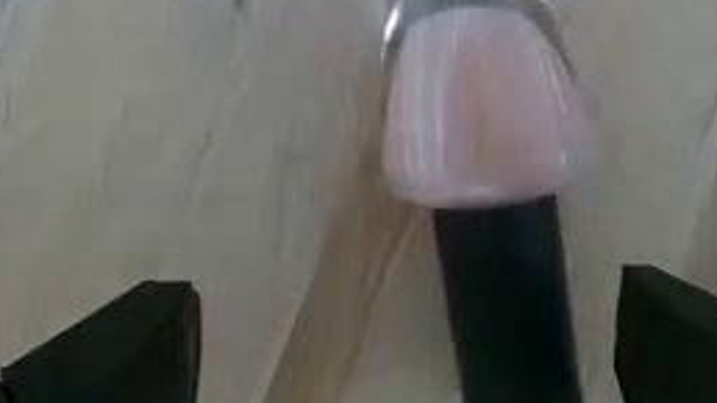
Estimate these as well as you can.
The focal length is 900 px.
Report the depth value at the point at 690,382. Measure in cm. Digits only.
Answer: 9
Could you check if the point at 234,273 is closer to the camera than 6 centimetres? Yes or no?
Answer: No
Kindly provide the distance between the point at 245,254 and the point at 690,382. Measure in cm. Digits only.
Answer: 6
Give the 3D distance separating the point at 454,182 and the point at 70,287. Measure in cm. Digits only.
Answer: 6
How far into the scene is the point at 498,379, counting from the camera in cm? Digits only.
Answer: 12
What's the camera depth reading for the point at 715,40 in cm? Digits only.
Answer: 13
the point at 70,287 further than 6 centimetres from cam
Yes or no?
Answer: Yes
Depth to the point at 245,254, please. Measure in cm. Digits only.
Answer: 13
